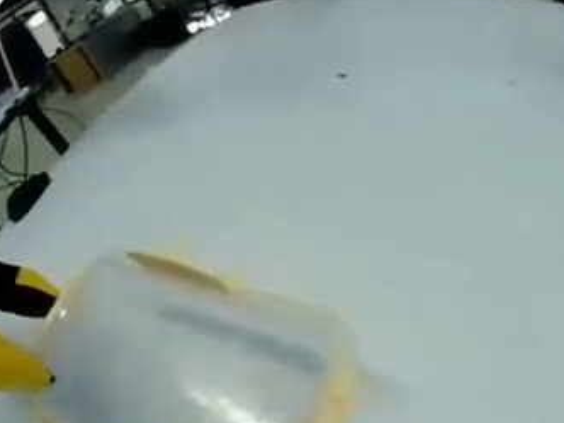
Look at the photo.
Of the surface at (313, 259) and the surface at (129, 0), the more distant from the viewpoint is the surface at (129, 0).
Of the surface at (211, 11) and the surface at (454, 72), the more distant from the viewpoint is the surface at (211, 11).
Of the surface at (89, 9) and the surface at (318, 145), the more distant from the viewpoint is the surface at (89, 9).
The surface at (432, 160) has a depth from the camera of 28.3cm.
